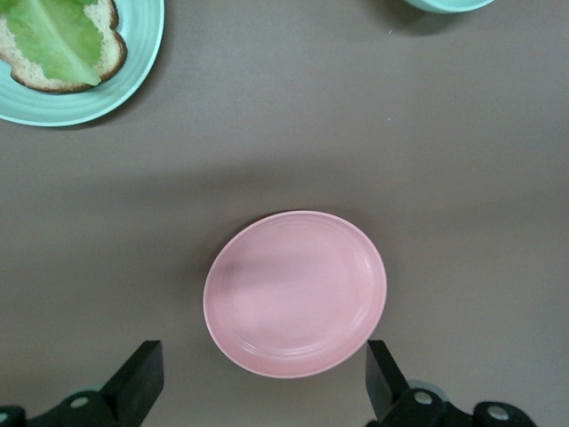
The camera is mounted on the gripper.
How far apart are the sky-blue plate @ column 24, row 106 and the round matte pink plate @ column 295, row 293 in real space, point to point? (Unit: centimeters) It's about 31.2cm.
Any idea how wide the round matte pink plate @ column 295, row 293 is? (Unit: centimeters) It's about 19.8cm across.
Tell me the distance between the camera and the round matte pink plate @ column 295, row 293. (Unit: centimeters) The round matte pink plate @ column 295, row 293 sits about 39.3cm away.
